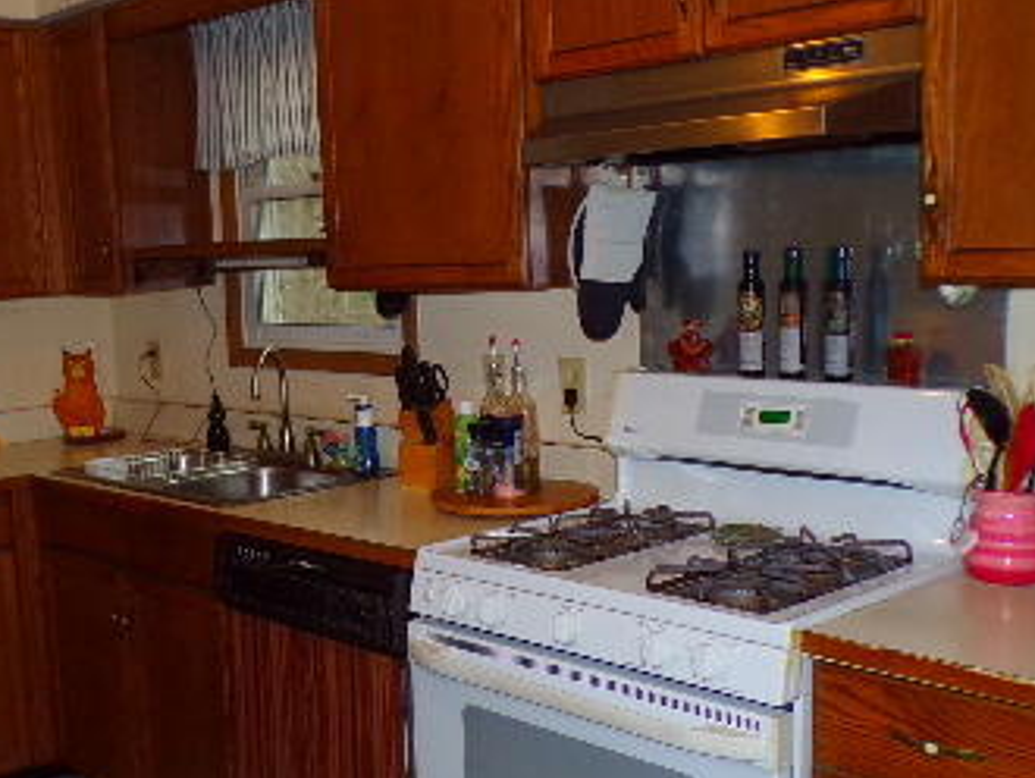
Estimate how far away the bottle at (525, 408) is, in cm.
289.8
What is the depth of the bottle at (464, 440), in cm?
286.0
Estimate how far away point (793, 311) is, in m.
2.479
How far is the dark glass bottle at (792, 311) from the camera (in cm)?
250.5
